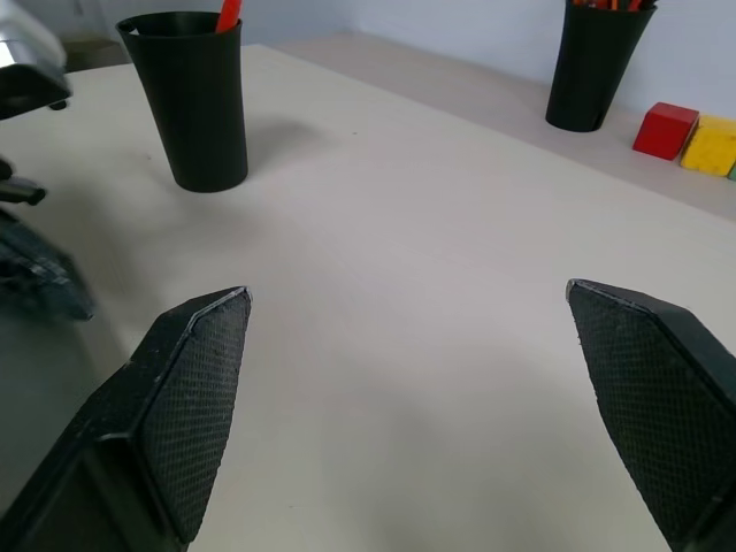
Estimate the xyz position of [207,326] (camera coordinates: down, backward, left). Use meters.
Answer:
(0.009, -0.077, 0.026)

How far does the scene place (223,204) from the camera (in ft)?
1.147

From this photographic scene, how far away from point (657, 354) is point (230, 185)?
34.6 cm

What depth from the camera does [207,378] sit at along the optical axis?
0.075m

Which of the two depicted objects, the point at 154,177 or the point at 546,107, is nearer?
the point at 154,177

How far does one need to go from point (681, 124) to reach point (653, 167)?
4.8 cm

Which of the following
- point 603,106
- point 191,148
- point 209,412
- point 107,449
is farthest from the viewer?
point 603,106

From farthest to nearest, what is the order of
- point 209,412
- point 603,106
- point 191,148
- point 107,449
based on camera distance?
1. point 603,106
2. point 191,148
3. point 209,412
4. point 107,449

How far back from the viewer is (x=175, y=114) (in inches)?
13.02

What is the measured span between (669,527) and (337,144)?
16.40 inches

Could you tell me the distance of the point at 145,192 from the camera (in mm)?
363

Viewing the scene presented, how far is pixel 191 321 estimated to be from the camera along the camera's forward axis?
73mm

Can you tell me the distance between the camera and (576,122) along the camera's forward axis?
0.486 meters

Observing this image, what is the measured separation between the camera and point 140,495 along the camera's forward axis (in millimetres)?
59

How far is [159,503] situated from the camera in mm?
61

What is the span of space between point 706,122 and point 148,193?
49.4cm

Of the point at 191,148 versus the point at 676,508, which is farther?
the point at 191,148

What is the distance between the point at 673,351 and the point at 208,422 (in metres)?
0.073

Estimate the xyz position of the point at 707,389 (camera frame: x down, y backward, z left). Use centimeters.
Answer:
(1.5, -6.1, -4.6)

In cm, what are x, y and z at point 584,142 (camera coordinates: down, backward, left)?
(-13.6, -46.2, -22.7)

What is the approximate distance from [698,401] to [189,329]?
74mm

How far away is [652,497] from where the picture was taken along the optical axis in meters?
0.071

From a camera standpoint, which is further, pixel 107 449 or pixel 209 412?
pixel 209 412
